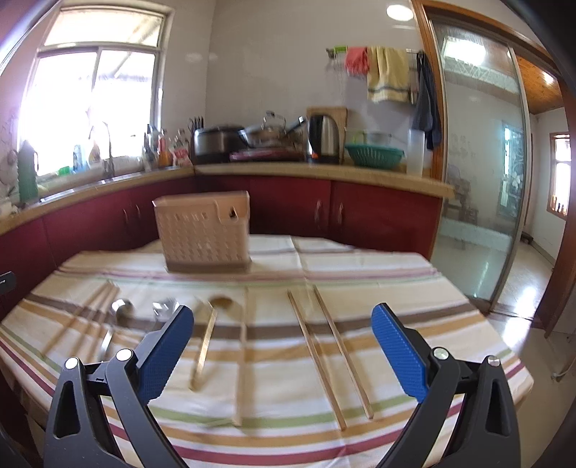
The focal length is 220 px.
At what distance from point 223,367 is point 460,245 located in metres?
1.475

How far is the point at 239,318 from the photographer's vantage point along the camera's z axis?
0.302 meters

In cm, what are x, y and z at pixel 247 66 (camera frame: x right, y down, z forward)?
(-24.8, -134.5, 122.1)

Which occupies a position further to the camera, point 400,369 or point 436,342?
point 436,342

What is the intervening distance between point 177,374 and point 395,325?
23.3 cm

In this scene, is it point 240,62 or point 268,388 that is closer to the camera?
point 268,388

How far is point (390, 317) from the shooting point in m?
0.097

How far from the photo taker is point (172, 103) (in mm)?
1269

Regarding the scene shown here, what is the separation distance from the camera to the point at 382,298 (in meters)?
0.343

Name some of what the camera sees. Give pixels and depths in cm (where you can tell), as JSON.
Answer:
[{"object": "kettle", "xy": [322, 135], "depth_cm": 80.6}, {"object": "glass sliding door", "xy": [479, 180]}, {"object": "gold spoon", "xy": [209, 338], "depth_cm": 26.1}]

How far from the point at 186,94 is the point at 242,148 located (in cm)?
85.9

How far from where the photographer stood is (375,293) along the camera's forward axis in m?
0.356

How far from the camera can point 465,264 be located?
3.496ft

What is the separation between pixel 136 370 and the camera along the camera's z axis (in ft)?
0.200

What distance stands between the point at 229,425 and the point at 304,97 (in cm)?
148.8

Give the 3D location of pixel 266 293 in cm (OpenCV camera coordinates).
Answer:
(-2.4, 7.7, 36.2)

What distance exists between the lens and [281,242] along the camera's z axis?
0.609 meters

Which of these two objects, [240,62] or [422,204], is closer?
[422,204]
